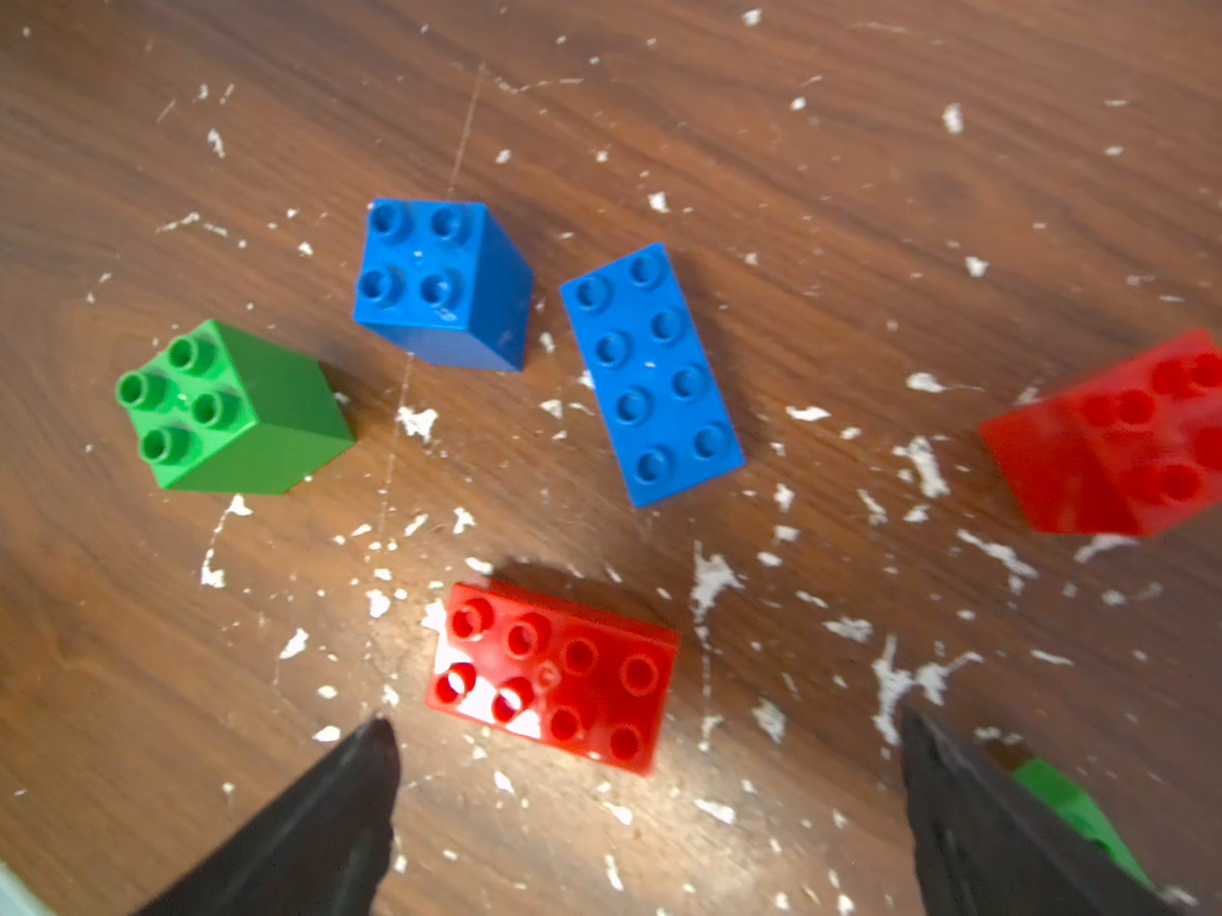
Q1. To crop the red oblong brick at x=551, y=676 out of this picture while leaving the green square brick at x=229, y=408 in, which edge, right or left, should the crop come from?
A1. Right.

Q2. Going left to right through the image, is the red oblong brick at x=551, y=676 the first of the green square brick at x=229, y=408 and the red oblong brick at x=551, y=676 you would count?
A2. No.

